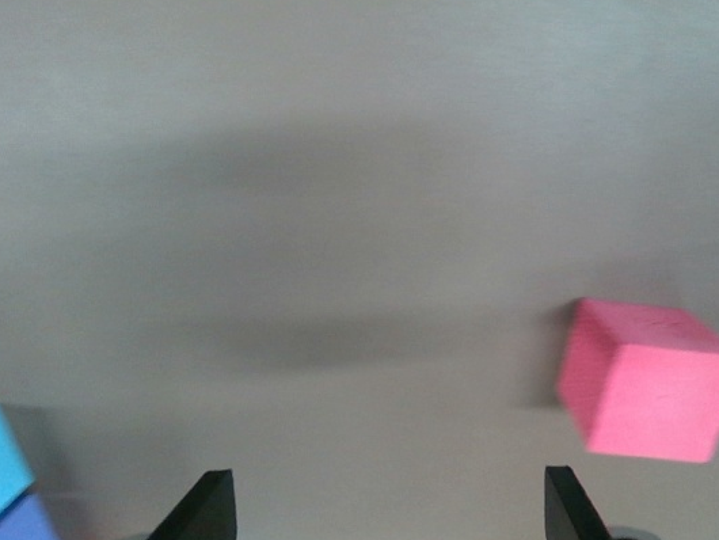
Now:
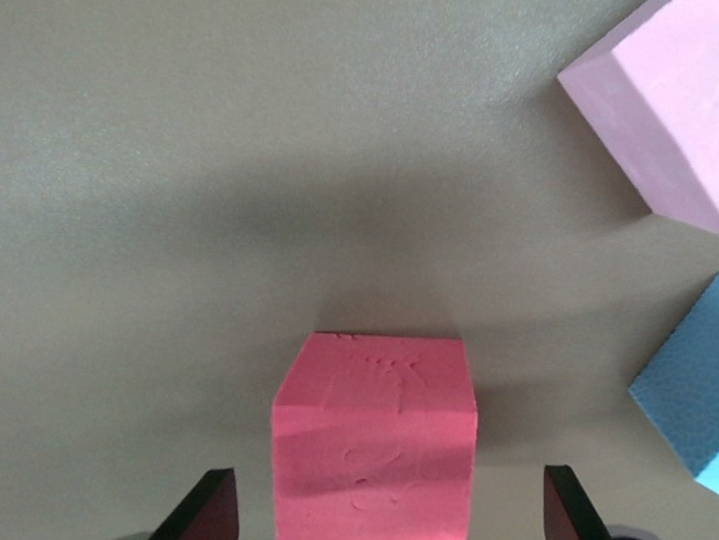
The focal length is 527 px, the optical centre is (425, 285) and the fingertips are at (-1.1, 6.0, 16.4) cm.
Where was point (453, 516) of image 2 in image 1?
[712, 422]
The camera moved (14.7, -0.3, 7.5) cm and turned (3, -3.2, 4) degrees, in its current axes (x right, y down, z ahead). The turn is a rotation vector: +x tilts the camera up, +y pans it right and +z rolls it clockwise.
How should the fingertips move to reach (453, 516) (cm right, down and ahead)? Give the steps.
Same point in image 1: (712, 422)
Lens distortion: small
With the camera's turn undone = (712, 422) rotated by (-3, 3.2, -4) degrees = (766, 435)
Parallax in x = 766 - 453 = 313 px
Pixels from centre = 766 - 425 = 341 px
Depth = (focal length * move right - pixels from centre * move ahead) / parallax = (527 * 14.7 - 341 * 7.5) / 313 = (7746.9 - 2557.5) / 313 = 5189.4 / 313 = 16.6 cm
Right of the camera = (x - centre x) * depth / focal length = (453 - 425) * 16.6 / 527 = 0.9 cm
Down from the camera = (y - centre y) * depth / focal length = (516 - 285) * 16.6 / 527 = 7.3 cm
Offset = (right, down, depth) - fingertips = (0.9, 7.3, 16.6) - (-1.1, 6.0, 16.4) = (2.0, 1.3, 0.2) cm
Between the fingers? maybe
